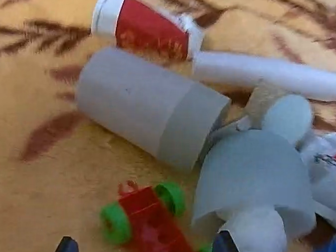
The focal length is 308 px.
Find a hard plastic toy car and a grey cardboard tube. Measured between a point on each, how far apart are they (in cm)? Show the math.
Hard plastic toy car: pixel (159, 245), depth ≈ 13.6 cm
Grey cardboard tube: pixel (148, 113), depth ≈ 15.6 cm
Difference in the image plane ≈ 6.3 cm
Depth difference = 15.6 - 13.6 = 2.0 cm
Distance = sqrt(difference in the image plane^2 + depth difference^2) = sqrt(6.3^2 + 2.0^2) = 6.6 cm
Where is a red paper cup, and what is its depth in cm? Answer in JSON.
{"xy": [143, 23], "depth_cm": 20.5}
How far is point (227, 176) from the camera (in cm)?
13.8
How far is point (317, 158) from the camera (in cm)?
17.4
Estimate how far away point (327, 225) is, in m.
0.174
